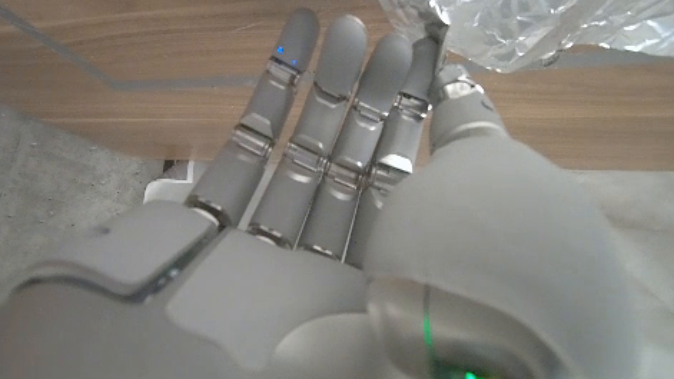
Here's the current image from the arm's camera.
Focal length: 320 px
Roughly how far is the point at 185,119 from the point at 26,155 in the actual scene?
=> 9.6 inches
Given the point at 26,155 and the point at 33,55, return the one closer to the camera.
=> The point at 33,55
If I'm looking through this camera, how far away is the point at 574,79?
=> 10.3 inches
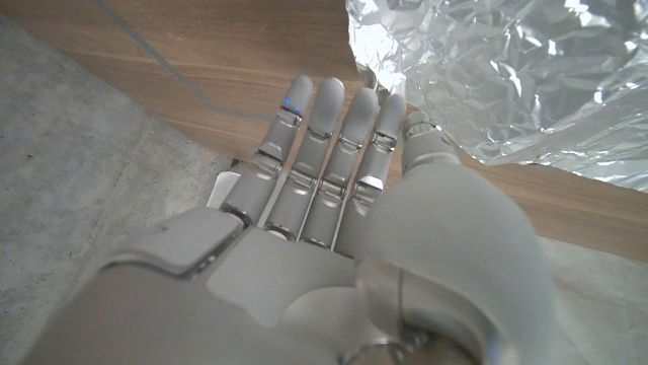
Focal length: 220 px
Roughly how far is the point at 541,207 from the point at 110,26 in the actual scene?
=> 22.3 inches
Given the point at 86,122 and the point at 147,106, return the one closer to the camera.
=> The point at 86,122
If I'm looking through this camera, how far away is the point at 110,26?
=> 9.5 inches
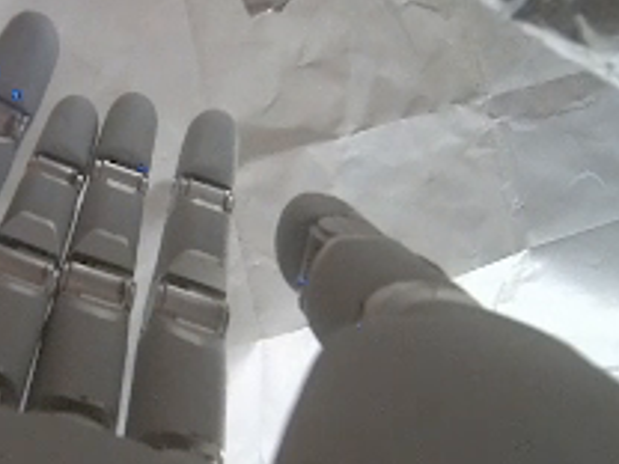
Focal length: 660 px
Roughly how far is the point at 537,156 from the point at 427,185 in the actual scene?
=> 4.4 inches
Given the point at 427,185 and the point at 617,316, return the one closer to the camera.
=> The point at 427,185
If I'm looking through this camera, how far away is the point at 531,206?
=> 25.0 inches
